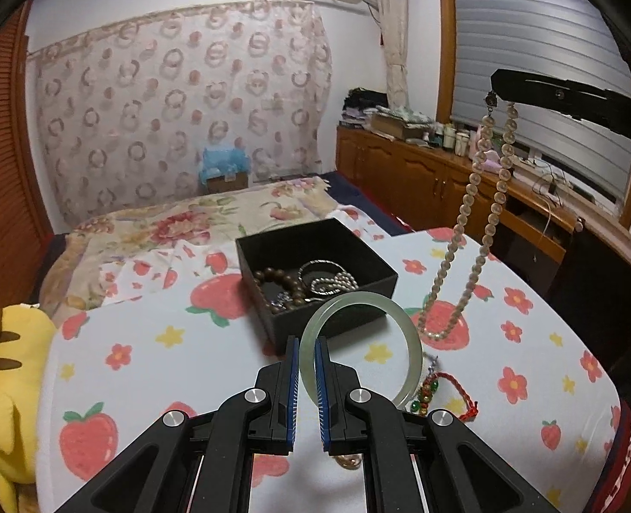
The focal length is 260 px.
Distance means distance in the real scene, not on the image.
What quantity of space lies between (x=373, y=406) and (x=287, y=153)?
2.17 meters

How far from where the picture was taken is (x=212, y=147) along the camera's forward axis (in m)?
1.79

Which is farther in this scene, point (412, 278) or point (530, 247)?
point (530, 247)

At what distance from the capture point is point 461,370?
217 mm

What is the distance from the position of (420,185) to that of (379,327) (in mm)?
1474

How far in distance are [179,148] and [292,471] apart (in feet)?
6.69

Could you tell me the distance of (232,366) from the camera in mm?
217

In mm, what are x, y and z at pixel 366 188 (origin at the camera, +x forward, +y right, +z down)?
(2033, 406, -546)

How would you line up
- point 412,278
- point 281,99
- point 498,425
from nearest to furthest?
point 498,425 → point 412,278 → point 281,99

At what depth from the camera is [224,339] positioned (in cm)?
24.3

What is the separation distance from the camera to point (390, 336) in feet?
0.84

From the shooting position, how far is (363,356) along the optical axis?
0.23 metres

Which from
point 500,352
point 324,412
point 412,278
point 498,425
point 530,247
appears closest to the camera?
point 324,412

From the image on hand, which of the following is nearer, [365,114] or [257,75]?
[257,75]

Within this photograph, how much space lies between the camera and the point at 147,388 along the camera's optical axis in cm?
18.5

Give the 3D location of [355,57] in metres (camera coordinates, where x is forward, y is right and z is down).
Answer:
(1.801, 0.360, -1.738)

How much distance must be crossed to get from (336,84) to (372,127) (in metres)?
0.55

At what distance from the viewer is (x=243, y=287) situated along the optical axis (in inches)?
11.98

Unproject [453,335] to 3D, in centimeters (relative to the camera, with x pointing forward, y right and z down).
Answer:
(25.5, 15.4, 8.4)

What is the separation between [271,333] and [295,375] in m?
0.13

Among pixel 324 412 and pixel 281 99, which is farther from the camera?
pixel 281 99

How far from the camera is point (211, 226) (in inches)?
40.30

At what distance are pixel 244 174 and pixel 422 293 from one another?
5.793 feet
